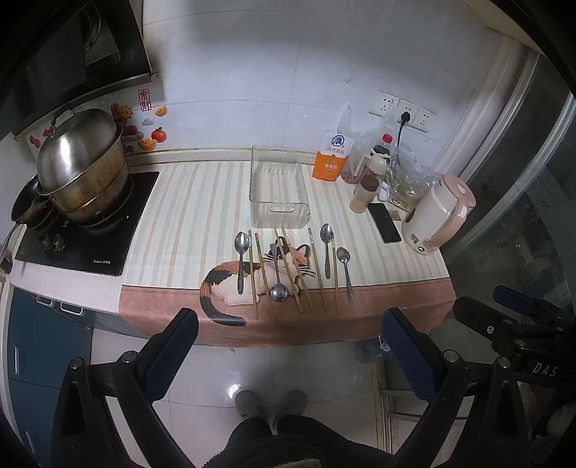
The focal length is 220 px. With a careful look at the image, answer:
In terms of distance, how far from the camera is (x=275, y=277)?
1.730 ft

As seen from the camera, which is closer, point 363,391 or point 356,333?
point 356,333

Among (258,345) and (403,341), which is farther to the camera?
(258,345)

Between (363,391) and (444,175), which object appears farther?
(363,391)

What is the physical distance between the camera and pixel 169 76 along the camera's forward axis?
44.1cm

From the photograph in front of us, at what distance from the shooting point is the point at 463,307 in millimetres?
113

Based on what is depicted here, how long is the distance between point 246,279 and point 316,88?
583 mm

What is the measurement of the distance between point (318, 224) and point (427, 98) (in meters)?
0.607

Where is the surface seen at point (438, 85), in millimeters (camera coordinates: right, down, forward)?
(509, -542, 477)

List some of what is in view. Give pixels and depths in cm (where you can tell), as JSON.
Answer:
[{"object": "clear plastic bin", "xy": [278, 187]}, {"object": "steel pot", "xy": [83, 162]}, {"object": "phone", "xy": [384, 222], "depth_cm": 67.8}, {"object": "orange salt bag", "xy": [329, 158], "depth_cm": 68.1}, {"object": "pink kettle", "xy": [437, 212], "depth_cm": 51.3}]

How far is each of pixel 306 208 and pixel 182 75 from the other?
1.789ft

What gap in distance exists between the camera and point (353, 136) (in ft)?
2.123

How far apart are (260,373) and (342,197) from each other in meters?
0.972

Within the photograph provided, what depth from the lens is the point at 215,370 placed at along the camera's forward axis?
1.006m

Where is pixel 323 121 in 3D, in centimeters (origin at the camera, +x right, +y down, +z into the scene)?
(11.3, -40.7, 64.8)

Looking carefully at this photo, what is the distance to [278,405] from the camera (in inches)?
37.45

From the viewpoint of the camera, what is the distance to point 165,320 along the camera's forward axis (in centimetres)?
42.7

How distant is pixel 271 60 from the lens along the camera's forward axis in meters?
0.457
